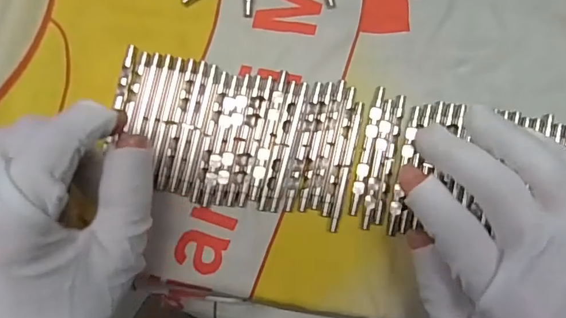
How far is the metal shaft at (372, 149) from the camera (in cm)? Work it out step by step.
Endpoints: (390, 98), (363, 228)
True span ~ 7.0 cm
Apparent span = sqrt((390 - 363)**2 + (228 - 98)**2) = 133 px
Focal length ~ 460 px
Depth = focal length * true span / apparent span = 460 * 7.0 / 133 = 24.2 cm
